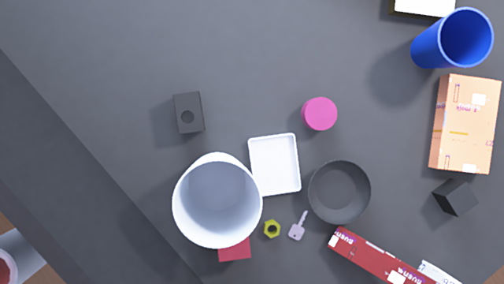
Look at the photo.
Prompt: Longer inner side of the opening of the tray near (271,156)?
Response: around 0.09m

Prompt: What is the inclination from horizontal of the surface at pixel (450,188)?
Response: around 89°

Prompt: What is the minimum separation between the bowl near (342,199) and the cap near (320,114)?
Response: around 0.05m

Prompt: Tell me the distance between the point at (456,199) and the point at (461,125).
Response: around 0.13m

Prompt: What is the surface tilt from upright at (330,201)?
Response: around 90°

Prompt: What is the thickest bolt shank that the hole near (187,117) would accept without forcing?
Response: around 0.02m

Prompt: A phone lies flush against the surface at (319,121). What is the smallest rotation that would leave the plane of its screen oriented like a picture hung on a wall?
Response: around 90°

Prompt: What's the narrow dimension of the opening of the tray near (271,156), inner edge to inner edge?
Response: around 0.07m

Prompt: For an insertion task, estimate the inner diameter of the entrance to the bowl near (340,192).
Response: around 0.11m

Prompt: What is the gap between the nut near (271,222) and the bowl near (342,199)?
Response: around 0.06m

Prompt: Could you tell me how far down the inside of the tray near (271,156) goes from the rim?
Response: around 0.01m

